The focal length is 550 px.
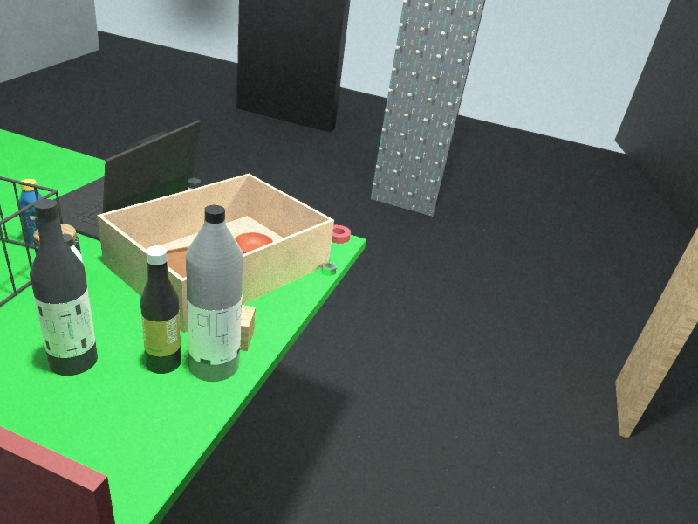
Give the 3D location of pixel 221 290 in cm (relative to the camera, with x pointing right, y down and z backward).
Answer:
(-19.8, 4.4, -84.6)

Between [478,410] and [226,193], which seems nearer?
[226,193]

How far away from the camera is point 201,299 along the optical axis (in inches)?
33.53

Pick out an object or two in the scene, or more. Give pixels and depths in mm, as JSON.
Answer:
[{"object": "bottle", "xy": [160, 315], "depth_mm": 878}, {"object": "laptop", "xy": [133, 179], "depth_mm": 1256}, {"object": "bowl", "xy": [252, 241], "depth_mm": 1333}]

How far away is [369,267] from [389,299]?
0.926 ft

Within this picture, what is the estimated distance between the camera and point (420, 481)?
1.782 m

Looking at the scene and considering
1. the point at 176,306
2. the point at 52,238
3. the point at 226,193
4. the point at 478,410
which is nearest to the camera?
the point at 52,238

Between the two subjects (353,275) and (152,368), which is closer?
(152,368)

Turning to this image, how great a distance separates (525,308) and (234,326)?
2100mm

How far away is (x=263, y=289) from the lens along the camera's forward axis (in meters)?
1.162

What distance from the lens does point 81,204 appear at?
53.98 inches

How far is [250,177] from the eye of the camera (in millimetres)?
1389

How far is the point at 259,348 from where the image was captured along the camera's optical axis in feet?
3.378

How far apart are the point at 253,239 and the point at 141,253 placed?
1.090 ft

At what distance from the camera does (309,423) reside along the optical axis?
192.6 centimetres

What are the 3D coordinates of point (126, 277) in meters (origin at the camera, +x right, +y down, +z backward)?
(-0.462, 0.032, -1.134)

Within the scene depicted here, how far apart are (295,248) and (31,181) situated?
57.4 centimetres

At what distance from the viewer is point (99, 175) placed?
1547mm
